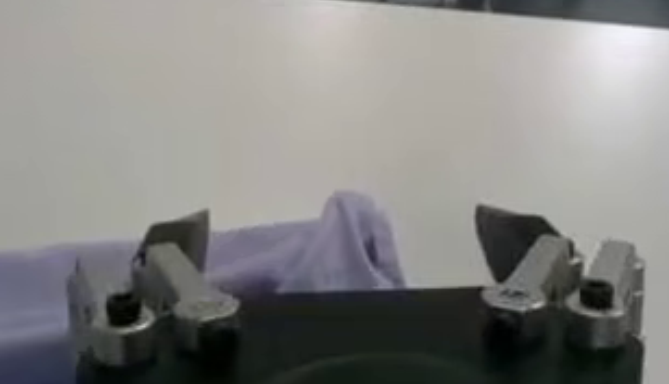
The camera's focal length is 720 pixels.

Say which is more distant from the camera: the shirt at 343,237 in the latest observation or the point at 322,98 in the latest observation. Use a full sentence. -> Between the shirt at 343,237 in the latest observation and the point at 322,98 in the latest observation, the greater distance from the camera belongs to the point at 322,98 in the latest observation.
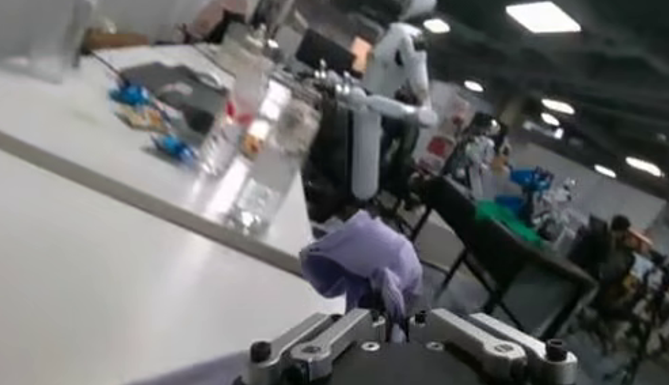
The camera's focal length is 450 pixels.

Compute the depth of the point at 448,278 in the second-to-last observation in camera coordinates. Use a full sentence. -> The point at 448,278 in the second-to-last observation is at a depth of 13.3 inches.
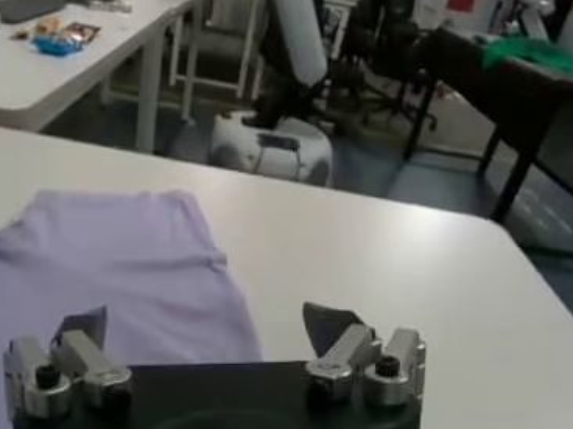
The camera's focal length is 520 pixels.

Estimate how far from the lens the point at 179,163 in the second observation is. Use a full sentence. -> From the lens, the point at 179,163 in the second observation is about 31.7 inches away.
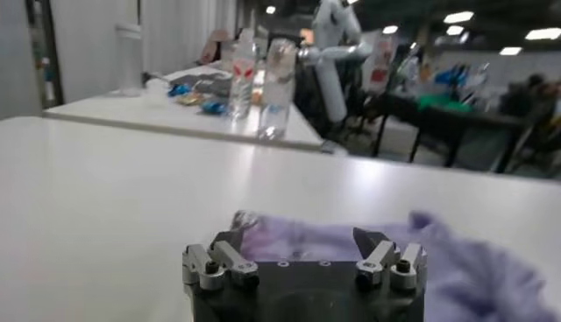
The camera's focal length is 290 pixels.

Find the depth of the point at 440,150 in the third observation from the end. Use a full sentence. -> Seen from the camera, the point at 440,150 in the third observation from the end lies at a depth of 223.7 inches.
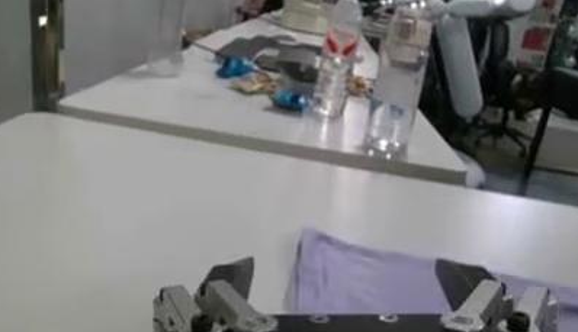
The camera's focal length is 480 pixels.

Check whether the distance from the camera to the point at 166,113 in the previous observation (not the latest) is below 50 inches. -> yes
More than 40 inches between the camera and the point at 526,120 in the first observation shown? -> no
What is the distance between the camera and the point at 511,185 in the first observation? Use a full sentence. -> The depth at the point at 511,185 in the first observation is 15.6 inches.
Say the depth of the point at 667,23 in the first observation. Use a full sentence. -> The range from the camera to the point at 667,23 in the first observation is 101.7 inches.
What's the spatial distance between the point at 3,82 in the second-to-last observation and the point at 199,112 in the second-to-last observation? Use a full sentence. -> The point at 199,112 in the second-to-last observation lies at a distance from the point at 3,82 in the second-to-last observation of about 16.9 inches.
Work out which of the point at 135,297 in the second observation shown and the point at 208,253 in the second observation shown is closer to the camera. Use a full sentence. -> In the depth comparison of the point at 135,297 in the second observation shown and the point at 208,253 in the second observation shown, the closer one is the point at 135,297 in the second observation shown.
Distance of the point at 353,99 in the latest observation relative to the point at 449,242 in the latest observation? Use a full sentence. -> Going straight from the point at 449,242 in the latest observation to the point at 353,99 in the latest observation covers 22.8 inches.
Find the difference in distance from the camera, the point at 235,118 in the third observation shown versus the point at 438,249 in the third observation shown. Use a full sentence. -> Relative to the camera, the point at 235,118 in the third observation shown is deeper than the point at 438,249 in the third observation shown by 76.7 inches.
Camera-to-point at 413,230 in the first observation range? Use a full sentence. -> The z-distance from the camera to the point at 413,230 in the first observation is 14.3 inches.
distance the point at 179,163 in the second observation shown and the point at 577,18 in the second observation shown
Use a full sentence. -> The vector from the point at 179,163 in the second observation shown to the point at 577,18 in the second observation shown has a length of 268.8 inches.
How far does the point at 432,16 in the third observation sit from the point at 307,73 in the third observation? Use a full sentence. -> Going straight from the point at 307,73 in the third observation to the point at 432,16 in the third observation covers 132.5 inches.
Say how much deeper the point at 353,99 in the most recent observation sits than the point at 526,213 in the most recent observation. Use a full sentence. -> Subtracting the depth of the point at 526,213 in the most recent observation from that of the point at 353,99 in the most recent observation gives 17.1 inches.
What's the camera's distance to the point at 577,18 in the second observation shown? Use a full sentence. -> The range from the camera to the point at 577,18 in the second observation shown is 237.4 inches.
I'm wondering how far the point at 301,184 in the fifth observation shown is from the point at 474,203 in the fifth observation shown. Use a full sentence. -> The point at 474,203 in the fifth observation shown and the point at 301,184 in the fifth observation shown are 8.5 inches apart.
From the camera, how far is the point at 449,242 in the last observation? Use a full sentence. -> The photo places the point at 449,242 in the last observation at a depth of 18.6 inches.
